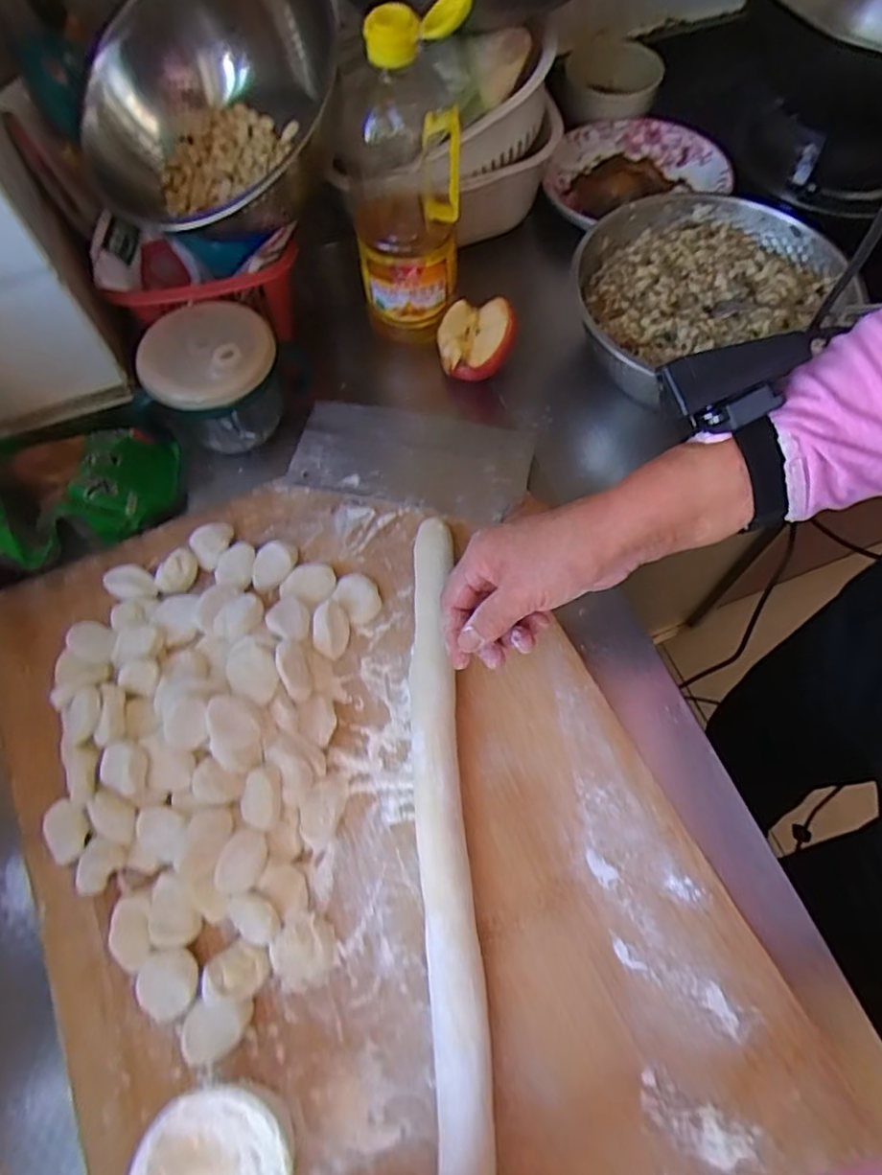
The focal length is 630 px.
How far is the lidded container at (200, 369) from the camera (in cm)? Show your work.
Opposite edges: (222, 301), (222, 455)
Physical size: about 12.7 cm
Apparent size = 455 - 301 = 154 px
Distance from the camera = focal length * physical size / apparent size = 630 * 12.7 / 154 = 52.0 cm
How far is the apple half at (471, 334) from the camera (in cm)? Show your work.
Opposite edges: (466, 300), (466, 382)
Physical size: about 7.5 cm
Apparent size = 382 - 300 = 82 px
Distance from the camera = focal length * physical size / apparent size = 630 * 7.5 / 82 = 57.6 cm
